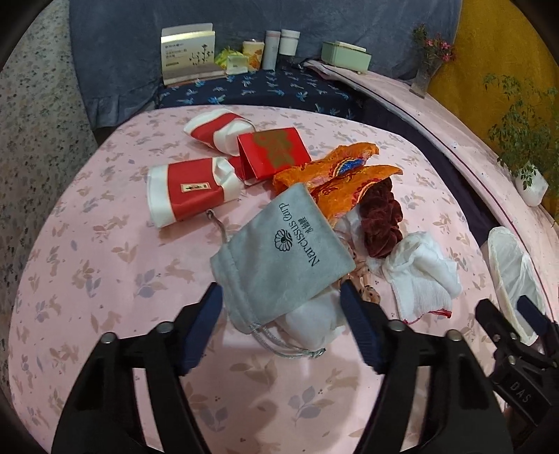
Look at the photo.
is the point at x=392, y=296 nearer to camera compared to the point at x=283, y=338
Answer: no
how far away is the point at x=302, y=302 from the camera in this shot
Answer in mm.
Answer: 120
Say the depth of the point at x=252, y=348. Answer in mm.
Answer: 144
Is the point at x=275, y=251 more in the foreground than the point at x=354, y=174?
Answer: yes
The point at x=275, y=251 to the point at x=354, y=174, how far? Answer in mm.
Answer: 97
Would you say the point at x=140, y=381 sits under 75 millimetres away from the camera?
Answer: no
